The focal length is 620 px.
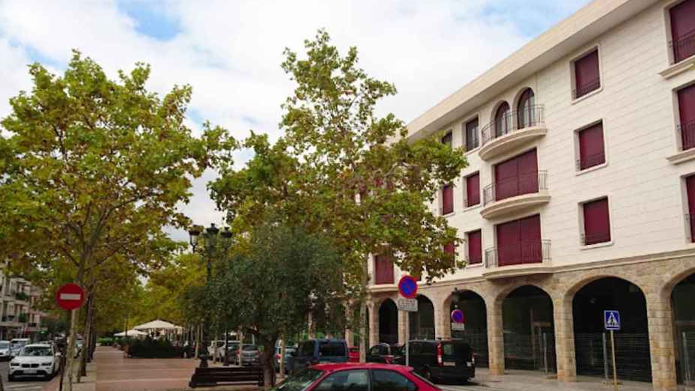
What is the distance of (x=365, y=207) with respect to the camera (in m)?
19.1

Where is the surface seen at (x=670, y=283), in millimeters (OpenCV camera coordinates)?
(10566, 2881, 20308)

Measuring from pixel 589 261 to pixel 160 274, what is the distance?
52.1ft

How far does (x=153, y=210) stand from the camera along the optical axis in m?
17.0

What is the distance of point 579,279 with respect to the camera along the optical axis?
942 inches

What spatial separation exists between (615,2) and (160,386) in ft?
67.6

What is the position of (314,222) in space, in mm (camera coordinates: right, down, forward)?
(-1050, 837, 19335)

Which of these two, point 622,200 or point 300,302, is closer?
point 300,302

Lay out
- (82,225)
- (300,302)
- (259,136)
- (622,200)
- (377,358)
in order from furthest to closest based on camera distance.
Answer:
(377,358), (622,200), (259,136), (82,225), (300,302)

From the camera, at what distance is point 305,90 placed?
20.3 metres

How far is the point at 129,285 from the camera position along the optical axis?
99.4 ft

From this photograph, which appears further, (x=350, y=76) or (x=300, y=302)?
(x=350, y=76)

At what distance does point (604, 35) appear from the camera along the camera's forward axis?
23.8m

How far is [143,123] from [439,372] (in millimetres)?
14118

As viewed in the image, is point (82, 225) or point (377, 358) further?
point (377, 358)

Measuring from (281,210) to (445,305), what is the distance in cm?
1603

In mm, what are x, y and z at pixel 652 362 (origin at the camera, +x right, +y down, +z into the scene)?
(10180, 5563, 20677)

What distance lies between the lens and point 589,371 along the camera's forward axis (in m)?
26.3

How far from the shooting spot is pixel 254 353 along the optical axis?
34.5 metres

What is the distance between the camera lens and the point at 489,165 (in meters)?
29.7

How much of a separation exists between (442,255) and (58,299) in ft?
39.0

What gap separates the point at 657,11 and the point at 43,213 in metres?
20.5

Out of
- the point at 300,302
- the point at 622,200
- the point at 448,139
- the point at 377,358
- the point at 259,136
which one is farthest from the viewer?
the point at 448,139
